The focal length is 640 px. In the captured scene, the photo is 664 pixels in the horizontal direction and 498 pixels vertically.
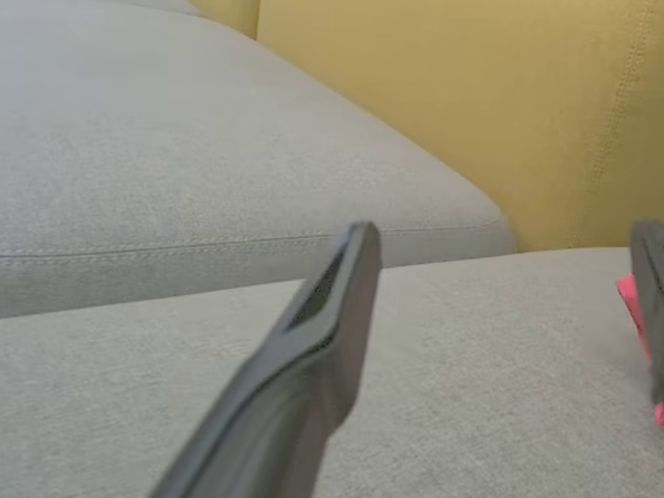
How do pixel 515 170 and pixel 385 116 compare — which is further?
pixel 385 116

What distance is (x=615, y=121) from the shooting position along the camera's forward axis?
2.104 feet

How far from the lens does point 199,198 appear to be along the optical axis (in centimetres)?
57.0

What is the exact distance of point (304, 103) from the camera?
869 mm

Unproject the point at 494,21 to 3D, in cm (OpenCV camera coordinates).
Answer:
(20.4, -29.5, 78.2)

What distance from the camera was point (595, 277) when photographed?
1.595 ft

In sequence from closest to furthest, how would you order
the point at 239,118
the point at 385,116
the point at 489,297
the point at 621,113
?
the point at 489,297 < the point at 621,113 < the point at 239,118 < the point at 385,116

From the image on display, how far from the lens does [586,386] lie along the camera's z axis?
326 mm

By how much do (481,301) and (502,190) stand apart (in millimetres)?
388

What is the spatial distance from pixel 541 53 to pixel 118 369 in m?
0.59

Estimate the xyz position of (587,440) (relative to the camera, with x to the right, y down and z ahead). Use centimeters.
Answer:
(11.8, 9.1, 28.6)

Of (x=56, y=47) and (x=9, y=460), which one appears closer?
(x=9, y=460)

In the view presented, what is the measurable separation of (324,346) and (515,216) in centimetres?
70.8

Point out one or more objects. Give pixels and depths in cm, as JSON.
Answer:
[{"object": "pale grey seat cushion", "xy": [124, 137], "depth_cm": 63.7}]

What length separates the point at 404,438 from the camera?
0.913ft

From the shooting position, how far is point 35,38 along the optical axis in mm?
931

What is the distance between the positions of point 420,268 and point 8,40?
0.72 meters

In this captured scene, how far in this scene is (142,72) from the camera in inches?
33.09
